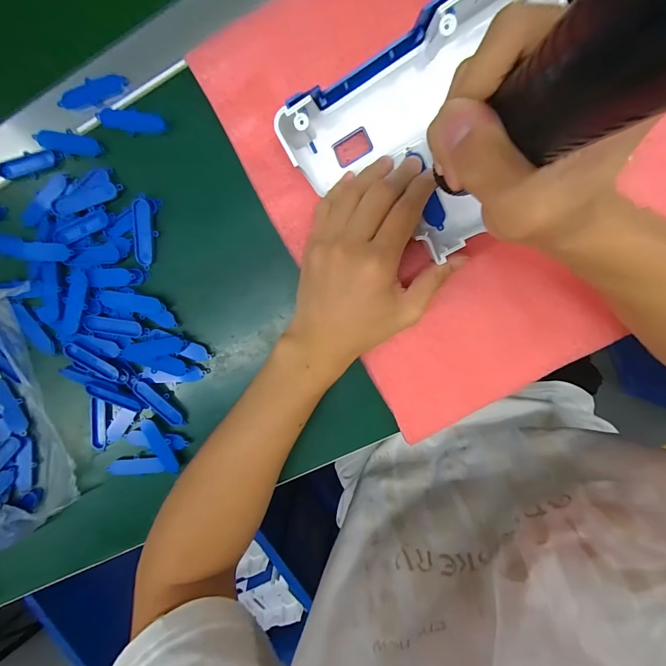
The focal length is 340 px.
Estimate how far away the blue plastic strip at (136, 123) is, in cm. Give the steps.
Edges: (98, 120), (167, 124)
Real span ≈ 5.4 cm
Span in pixels = √((167 - 98)² + (124 - 120)²) = 69 px
Depth = focal length · real span / span in pixels = 340 · 5.4 / 69 = 26.6 cm
